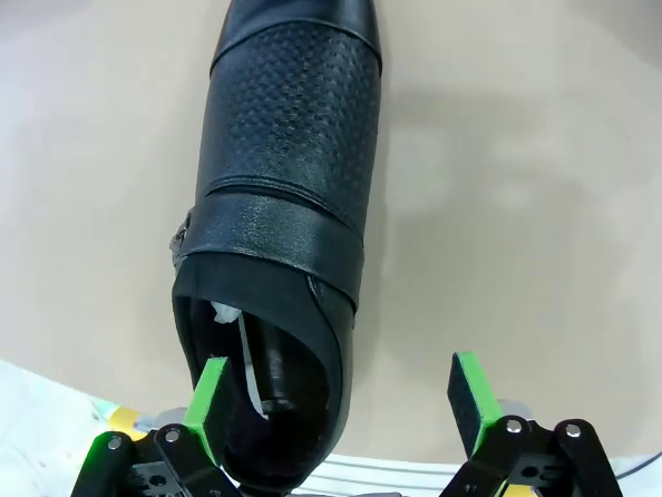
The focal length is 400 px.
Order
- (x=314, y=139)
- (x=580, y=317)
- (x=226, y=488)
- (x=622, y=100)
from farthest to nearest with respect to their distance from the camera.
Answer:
(x=580, y=317) > (x=622, y=100) > (x=314, y=139) > (x=226, y=488)

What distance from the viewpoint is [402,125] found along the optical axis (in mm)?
195

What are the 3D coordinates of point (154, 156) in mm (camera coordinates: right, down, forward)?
(-107, -56, 226)

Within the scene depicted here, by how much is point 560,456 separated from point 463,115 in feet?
0.526

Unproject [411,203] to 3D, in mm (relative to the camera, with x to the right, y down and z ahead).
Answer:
(42, -23, 206)

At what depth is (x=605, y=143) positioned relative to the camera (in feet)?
0.575

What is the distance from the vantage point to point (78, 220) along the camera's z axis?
0.251 m

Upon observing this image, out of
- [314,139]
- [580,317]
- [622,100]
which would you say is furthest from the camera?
[580,317]

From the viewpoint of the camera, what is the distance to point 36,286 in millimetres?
281

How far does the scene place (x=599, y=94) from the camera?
0.169m

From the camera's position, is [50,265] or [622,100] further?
[50,265]

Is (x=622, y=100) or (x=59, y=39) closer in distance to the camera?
(x=622, y=100)

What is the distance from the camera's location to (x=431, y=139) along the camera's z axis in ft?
0.639

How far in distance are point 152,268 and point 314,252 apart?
159mm

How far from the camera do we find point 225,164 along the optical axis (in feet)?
0.474

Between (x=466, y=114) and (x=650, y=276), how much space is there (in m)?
0.149

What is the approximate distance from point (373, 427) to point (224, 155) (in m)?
0.198

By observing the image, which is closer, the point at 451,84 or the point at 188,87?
the point at 451,84

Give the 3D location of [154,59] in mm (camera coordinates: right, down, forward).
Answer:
(-106, -112, 208)

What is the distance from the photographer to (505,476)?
0.075 metres

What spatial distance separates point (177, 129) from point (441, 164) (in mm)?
149

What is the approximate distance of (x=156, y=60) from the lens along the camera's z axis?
0.682ft

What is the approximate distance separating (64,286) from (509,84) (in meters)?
0.335
